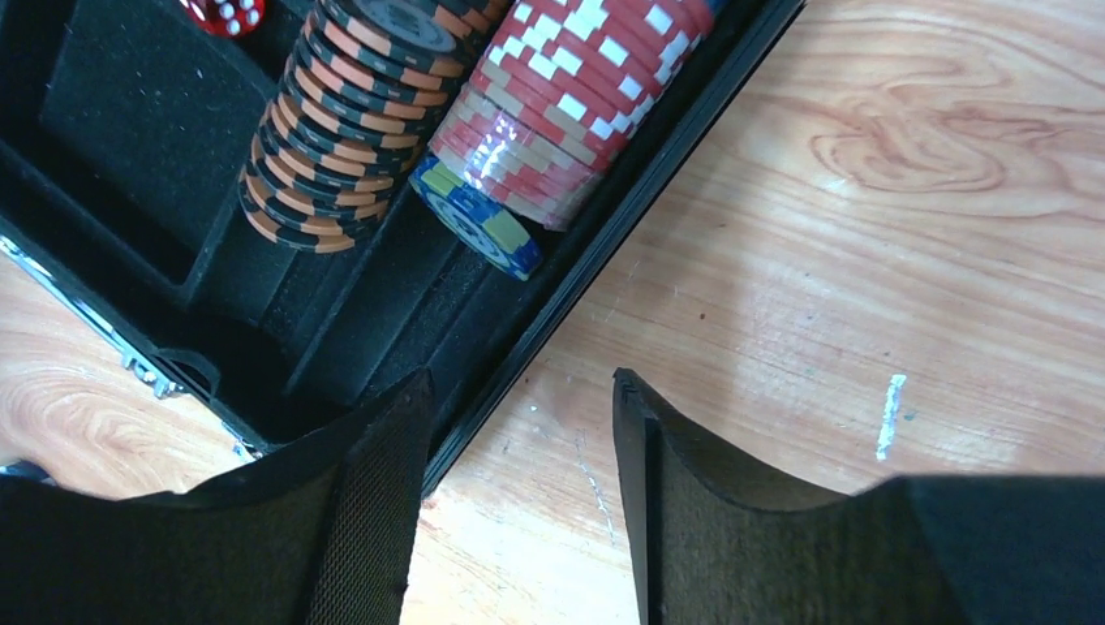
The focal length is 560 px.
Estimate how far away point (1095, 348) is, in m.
0.142
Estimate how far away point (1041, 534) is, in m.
0.032
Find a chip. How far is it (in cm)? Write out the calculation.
Position in the image: (481, 222)
Opposite edges: (412, 171), (537, 265)
Size in the image = √((537 - 412)² + (265 - 171)²) = 156 px
Real size ≈ 3.8 cm
Distance from the camera = focal length · real size / size in the image = 560 · 3.8 / 156 = 13.6 cm
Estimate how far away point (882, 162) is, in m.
0.145
